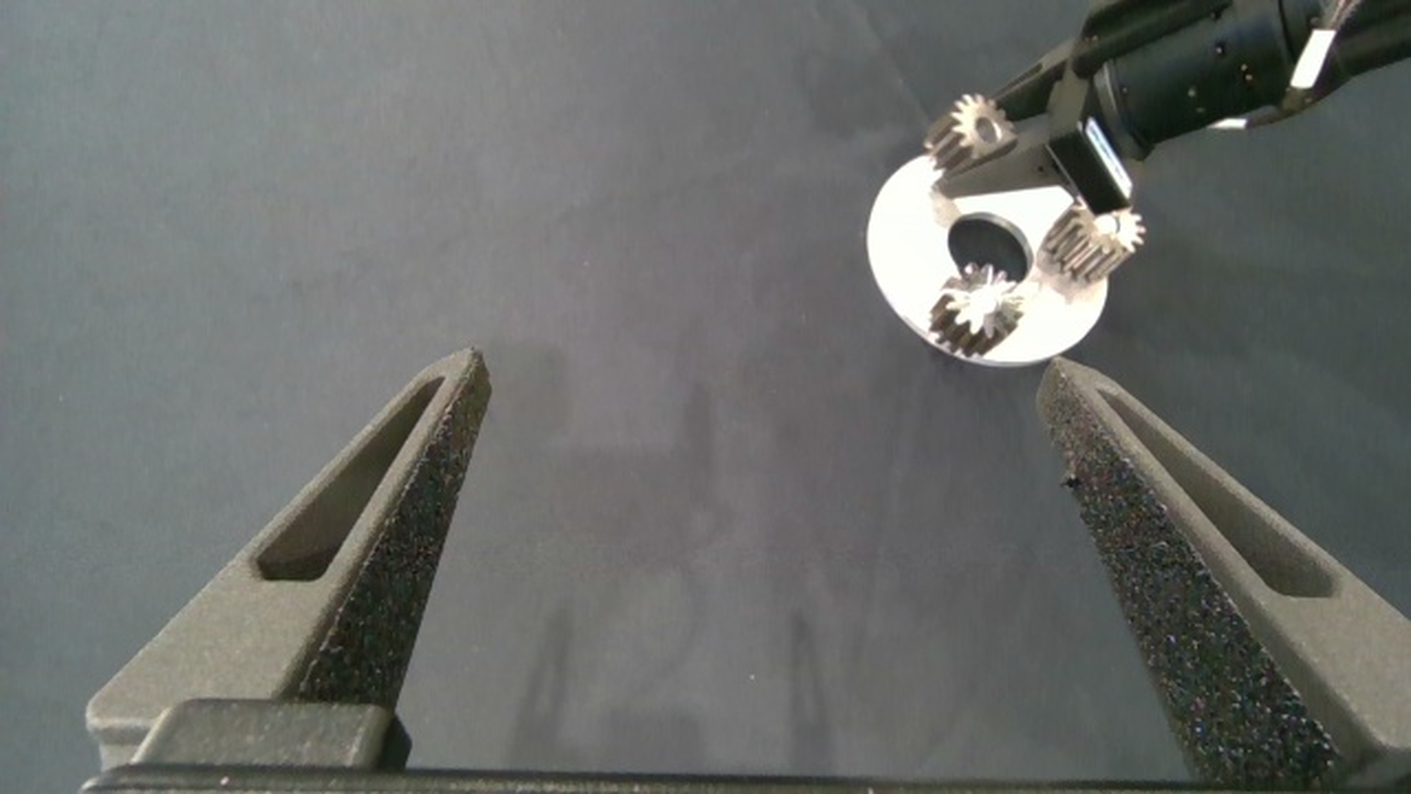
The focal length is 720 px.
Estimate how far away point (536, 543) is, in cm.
32.0
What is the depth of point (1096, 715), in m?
0.320
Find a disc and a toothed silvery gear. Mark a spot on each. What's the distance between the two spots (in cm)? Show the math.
Disc: pixel (913, 212), depth ≈ 40.2 cm
Toothed silvery gear: pixel (1094, 241), depth ≈ 35.3 cm
Gap in the image plane ≈ 8.0 cm
Depth gap = 40.2 - 35.3 = 4.9 cm
Total distance = √(gap in the image plane² + depth gap²) = √(8.0² + 4.9²) = 9.4 cm
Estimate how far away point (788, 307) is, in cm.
38.1
